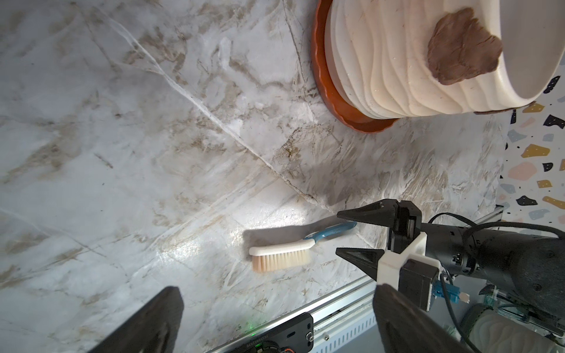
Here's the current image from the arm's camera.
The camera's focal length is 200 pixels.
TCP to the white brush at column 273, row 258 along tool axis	15 centimetres
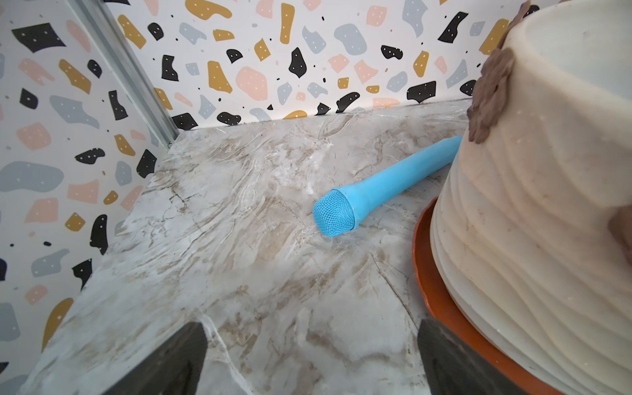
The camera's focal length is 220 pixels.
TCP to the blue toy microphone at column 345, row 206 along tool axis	14 centimetres
